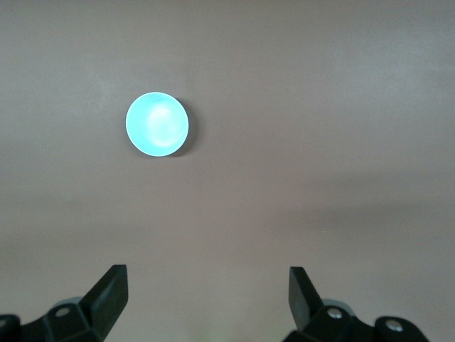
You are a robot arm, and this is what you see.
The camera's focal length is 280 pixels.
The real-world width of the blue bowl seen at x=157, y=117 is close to 12 cm.
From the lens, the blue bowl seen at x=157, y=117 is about 55 cm away.
